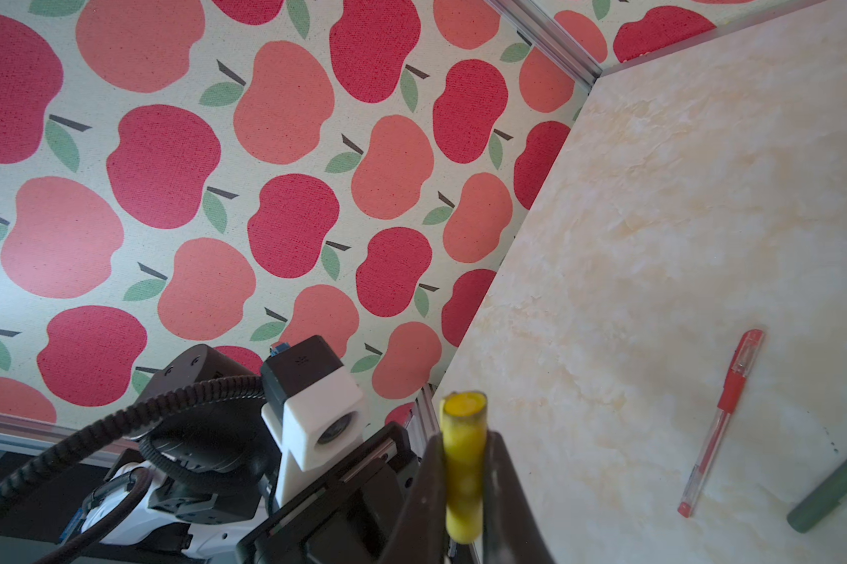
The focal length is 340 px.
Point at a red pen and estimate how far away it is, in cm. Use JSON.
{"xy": [746, 350], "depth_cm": 27.6}
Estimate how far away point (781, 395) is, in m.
0.25
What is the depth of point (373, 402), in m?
0.75
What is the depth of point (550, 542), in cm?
35.6
